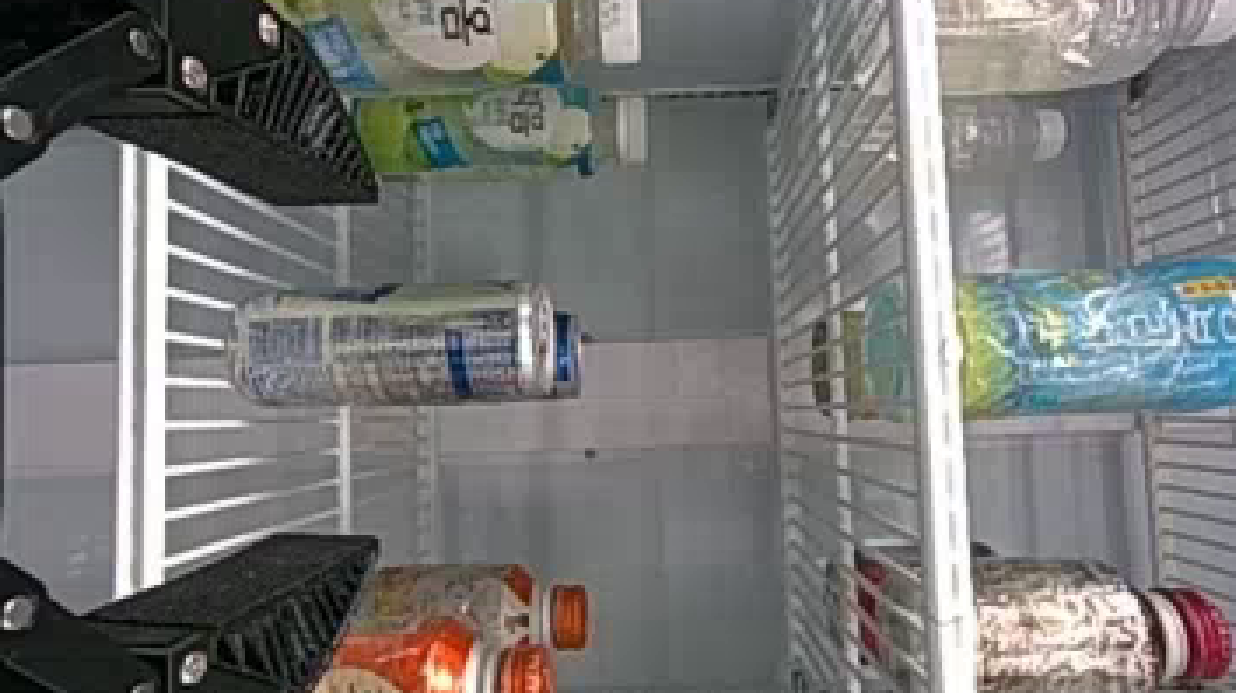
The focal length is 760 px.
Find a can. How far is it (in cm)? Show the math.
Position in the image: (393, 344)
Edges: (232, 344), (554, 344)
Span in pixels = 554 - 232 = 322 px
Real span ≈ 13.6 cm
Depth = focal length × real span / span in pixels = 760 × 13.6 / 322 = 32.1 cm
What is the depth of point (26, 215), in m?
0.619
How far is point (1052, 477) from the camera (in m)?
0.602
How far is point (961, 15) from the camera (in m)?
0.303
